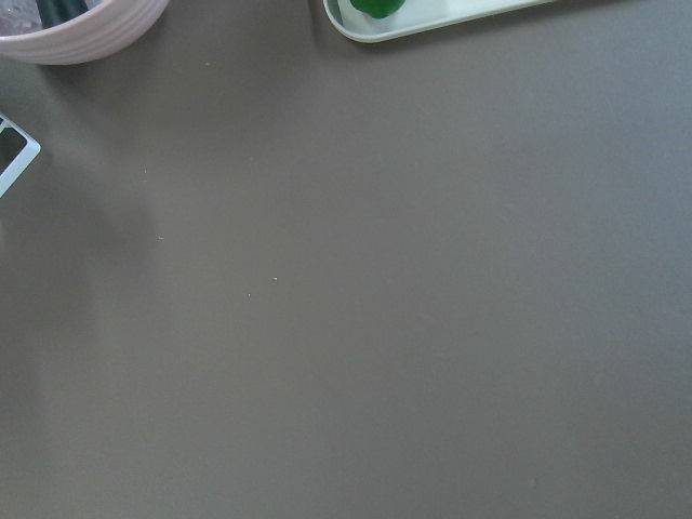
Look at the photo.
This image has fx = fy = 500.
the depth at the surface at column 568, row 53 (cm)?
38.3
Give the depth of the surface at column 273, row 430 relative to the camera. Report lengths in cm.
35.7
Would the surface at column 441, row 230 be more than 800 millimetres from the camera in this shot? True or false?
false
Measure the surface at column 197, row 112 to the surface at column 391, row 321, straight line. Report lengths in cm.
21.4
